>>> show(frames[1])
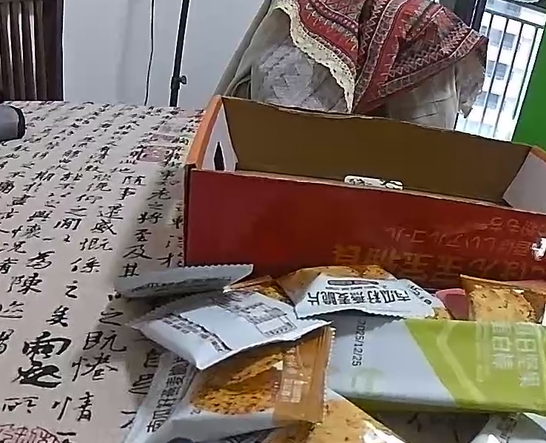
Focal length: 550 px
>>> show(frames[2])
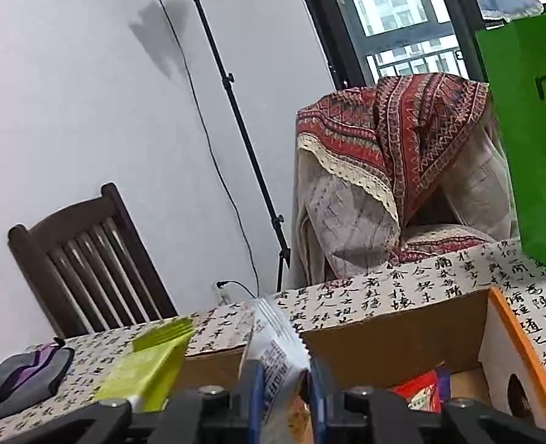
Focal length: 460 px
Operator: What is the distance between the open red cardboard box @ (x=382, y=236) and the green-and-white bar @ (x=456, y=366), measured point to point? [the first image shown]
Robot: 114 mm
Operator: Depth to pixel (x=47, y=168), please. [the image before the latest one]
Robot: 501 mm
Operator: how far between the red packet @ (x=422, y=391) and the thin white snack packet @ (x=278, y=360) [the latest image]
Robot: 180 mm
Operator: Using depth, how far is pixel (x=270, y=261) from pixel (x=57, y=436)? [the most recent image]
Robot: 1802 mm
